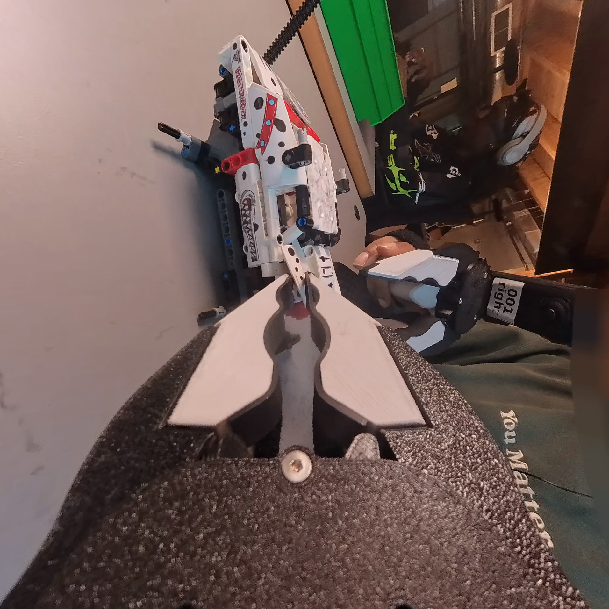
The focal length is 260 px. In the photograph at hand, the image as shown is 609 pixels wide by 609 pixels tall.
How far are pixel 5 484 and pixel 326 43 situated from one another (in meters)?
0.643

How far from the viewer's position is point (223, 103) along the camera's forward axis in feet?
0.502

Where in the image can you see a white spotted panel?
(296, 263)

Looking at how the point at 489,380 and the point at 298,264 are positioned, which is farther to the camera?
the point at 489,380

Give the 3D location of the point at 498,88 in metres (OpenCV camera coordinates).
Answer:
(3.421, -3.807, 4.528)

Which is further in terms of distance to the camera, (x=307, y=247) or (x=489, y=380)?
(x=489, y=380)

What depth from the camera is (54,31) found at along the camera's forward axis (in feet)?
0.400

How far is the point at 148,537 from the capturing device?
43 mm

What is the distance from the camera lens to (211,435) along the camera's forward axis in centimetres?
6.2

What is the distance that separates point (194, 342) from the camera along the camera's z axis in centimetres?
8.8

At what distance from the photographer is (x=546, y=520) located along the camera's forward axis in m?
0.248

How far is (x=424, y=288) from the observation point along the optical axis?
25.3 cm

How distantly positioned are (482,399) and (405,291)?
19.9 cm

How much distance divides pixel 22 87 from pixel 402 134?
3.434 ft

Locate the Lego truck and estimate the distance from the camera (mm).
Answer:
(279, 154), 136 mm

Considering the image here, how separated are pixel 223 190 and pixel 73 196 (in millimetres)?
79

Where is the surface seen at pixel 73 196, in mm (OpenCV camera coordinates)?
(-107, -50, 119)

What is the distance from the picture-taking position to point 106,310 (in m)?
0.123

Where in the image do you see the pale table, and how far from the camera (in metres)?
[97,197], 0.127 metres

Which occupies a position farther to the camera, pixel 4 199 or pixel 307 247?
pixel 307 247
